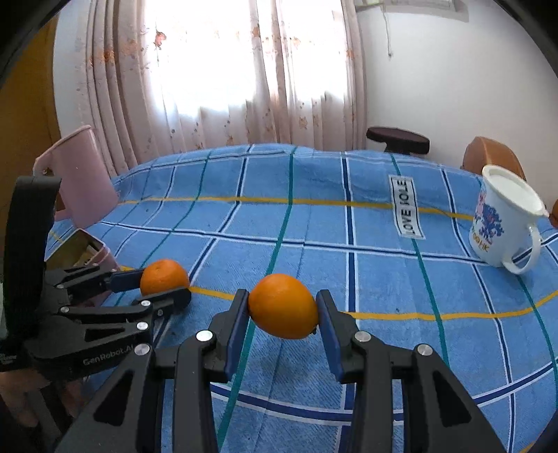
**Estimate depth: the dark stool @ column 398, row 139. Reply in plain English.**
Depth: 146 centimetres.

**Quick one: the spot at pixel column 354, row 111 or the spot at pixel column 200, row 302, which is farther out from the camera? Reply in plain English.**
The spot at pixel column 354, row 111 is the more distant one.

**What is the distance between the camera and the spot at pixel column 423, row 329? Reply in plain English.**
13 centimetres from the camera.

**In this image, is the spot at pixel column 251, row 323 over 7 centimetres away from the camera?**
Yes.

**Does the spot at pixel column 265, row 179 fall at a range of less than 20 centimetres from the camera?**
No.

